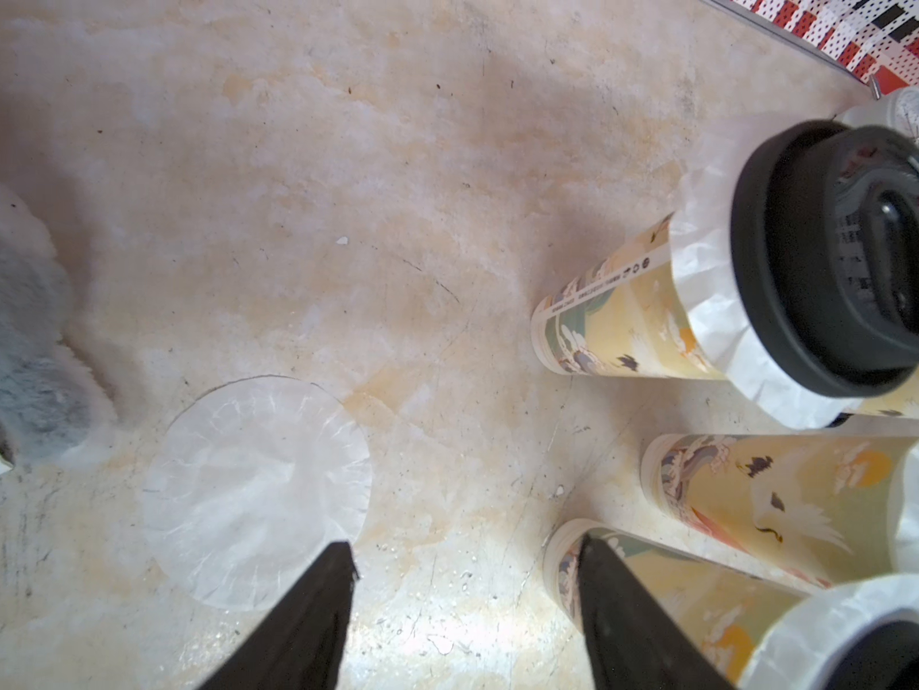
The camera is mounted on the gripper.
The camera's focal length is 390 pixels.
Which direction, left or right, would you tug the black lid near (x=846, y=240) to get it farther from the middle of the image?
=> right
If the black lid and the grey plush toy swapped places, would the black lid end up closer to the camera than it is now?
=> no
If the photo were cut along a vertical line running between the black lid and the grey plush toy, which piece would hold the grey plush toy, the right or left one?
=> left
If the grey plush toy were pushed directly toward the centre of the photo, which way would it move in the image, right or left?
=> right
Does the grey plush toy fail to be farther from the camera than the black lid?
=> no
